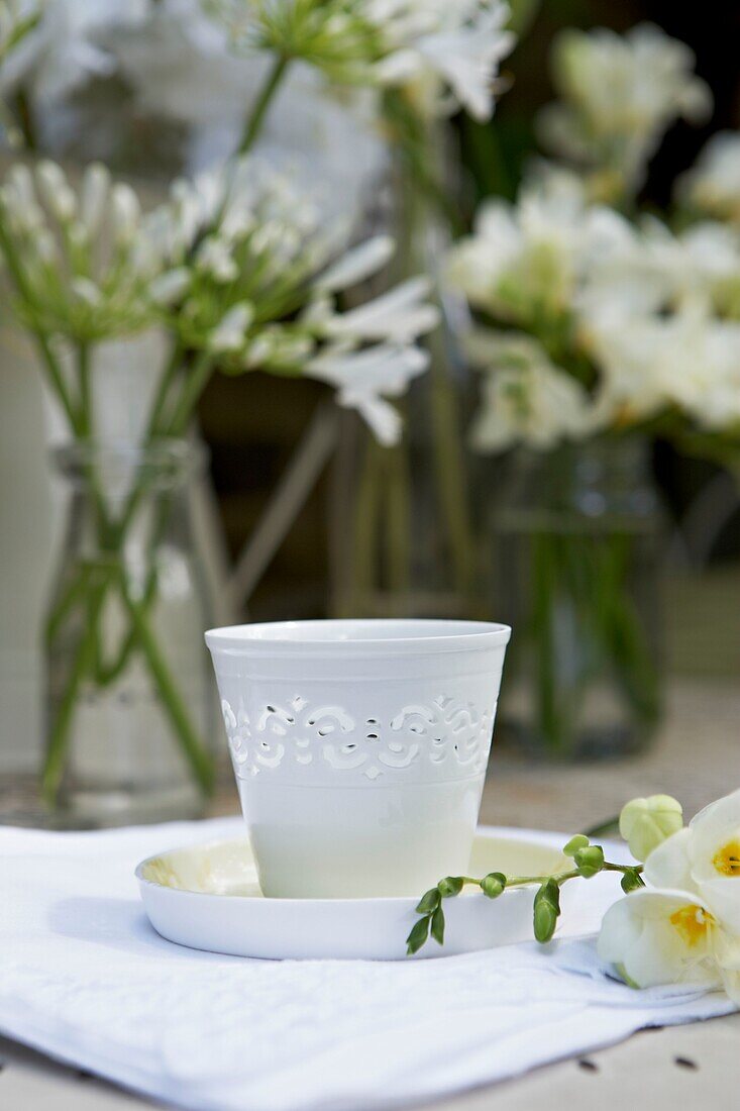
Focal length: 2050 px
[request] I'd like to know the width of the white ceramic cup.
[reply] 7.3 centimeters
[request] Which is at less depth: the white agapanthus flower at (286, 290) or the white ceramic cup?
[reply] The white ceramic cup
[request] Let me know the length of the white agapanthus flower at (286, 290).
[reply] 11.7 centimeters
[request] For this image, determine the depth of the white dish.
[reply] 52.2 centimeters
